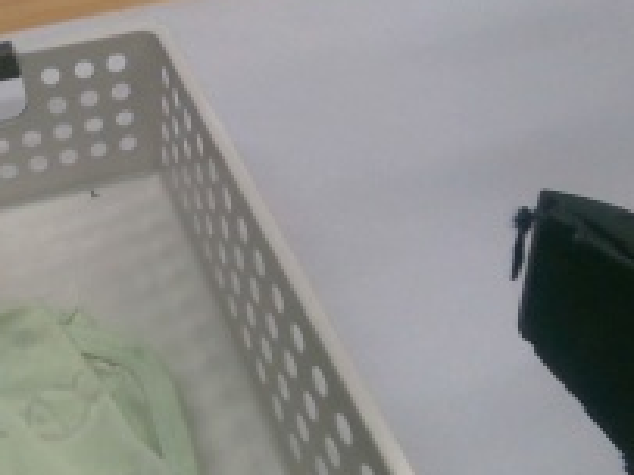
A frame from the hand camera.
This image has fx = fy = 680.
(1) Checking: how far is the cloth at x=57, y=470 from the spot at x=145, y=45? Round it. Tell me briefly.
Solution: About 0.17 m.
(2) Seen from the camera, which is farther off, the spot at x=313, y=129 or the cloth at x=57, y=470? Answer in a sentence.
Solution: It would be the spot at x=313, y=129.
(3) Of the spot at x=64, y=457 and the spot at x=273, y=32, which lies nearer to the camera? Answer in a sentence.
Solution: It looks like the spot at x=64, y=457 is nearer.
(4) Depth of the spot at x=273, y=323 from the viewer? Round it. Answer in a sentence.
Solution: The camera is 0.23 m from the spot at x=273, y=323.
